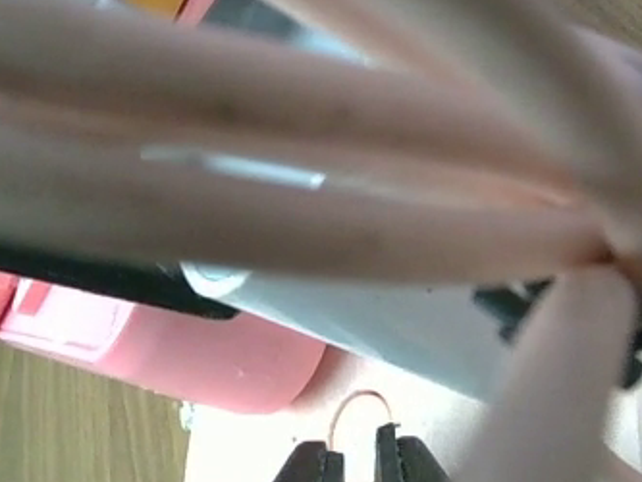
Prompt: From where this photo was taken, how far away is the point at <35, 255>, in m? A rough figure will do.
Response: about 0.07 m

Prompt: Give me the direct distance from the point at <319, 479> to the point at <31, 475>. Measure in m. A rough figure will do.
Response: about 0.26 m

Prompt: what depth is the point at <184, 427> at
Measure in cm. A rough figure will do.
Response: about 21 cm

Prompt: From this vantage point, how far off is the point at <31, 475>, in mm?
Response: about 299 mm

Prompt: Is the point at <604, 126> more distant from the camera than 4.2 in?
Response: no

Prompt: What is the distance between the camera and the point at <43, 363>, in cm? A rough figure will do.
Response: about 33 cm

